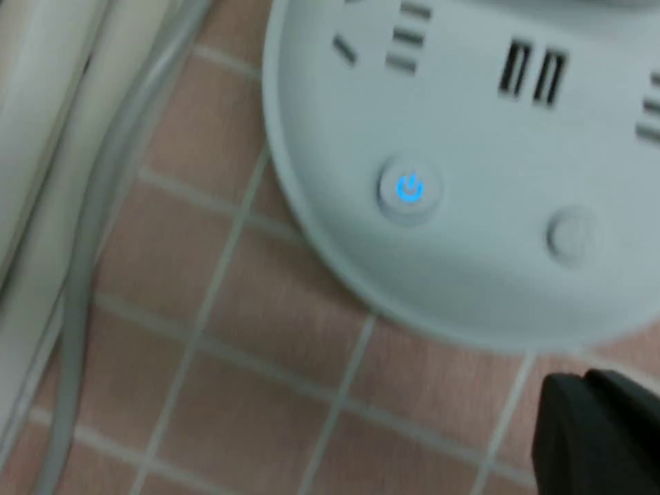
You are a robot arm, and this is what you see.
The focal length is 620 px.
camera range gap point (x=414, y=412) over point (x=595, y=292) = 3.3 cm
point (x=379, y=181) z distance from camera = 15.5 cm
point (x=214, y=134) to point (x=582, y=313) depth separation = 3.4 cm
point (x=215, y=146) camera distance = 18.9 cm
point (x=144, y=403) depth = 19.3 cm
